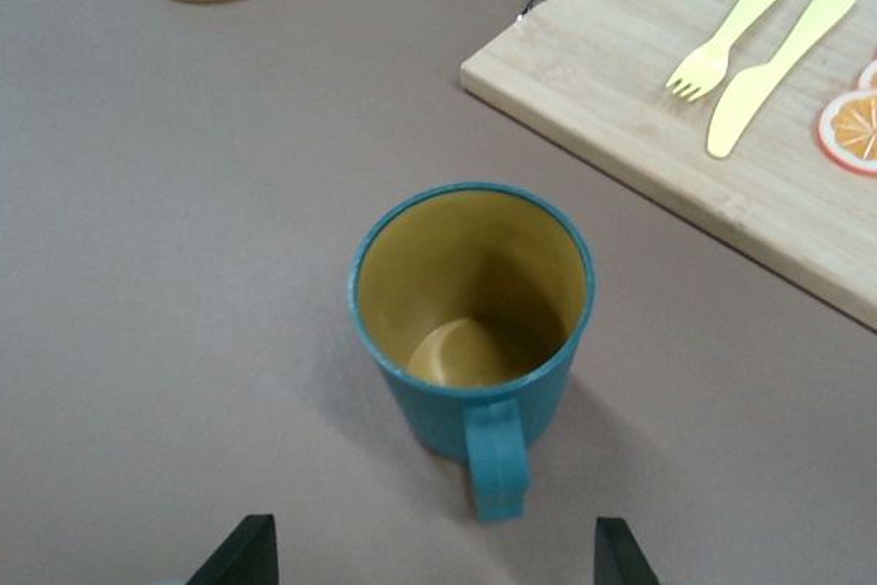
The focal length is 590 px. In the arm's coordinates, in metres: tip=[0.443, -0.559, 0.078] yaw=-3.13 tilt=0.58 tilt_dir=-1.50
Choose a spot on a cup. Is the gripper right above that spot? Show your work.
Cup: pixel (470, 329)
Going straight down, the gripper lands at: (456, 583)
Gap right in the image ≈ 0.007 m
Gap up in the image ≈ 0.117 m
Image right, in the arm's axes = (cos(yaw), sin(yaw)) = (cos(-3.13), sin(-3.13)) = (-1.000, -0.012)
Image up, in the arm's axes = (-sin(yaw), cos(yaw)) = (0.012, -1.000)
Move = gap right × image right + gap up × image up = 0.007 × (-1.000, -0.012) + 0.117 × (0.012, -1.000) = (-0.006, -0.117) m
New position = tip + move = (0.443, -0.559) + (-0.006, -0.117) = (0.437, -0.676) m
Length of the move = √((-0.006)² + (-0.117)²) = 0.117 m
Lined up (within 0.02 m)? 0.117 ≥ 0.02, so no
